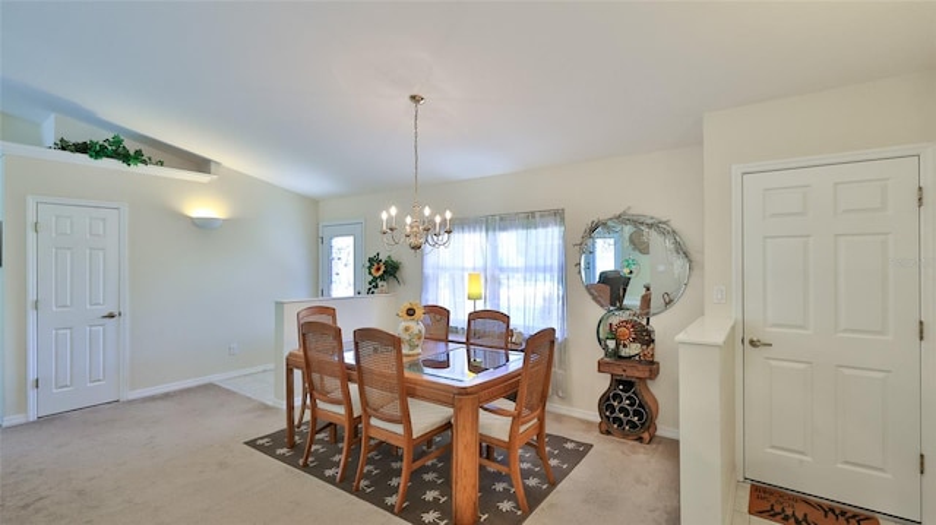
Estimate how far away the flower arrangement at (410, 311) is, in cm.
313.7
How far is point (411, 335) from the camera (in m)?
3.088
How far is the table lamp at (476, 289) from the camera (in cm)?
390.4
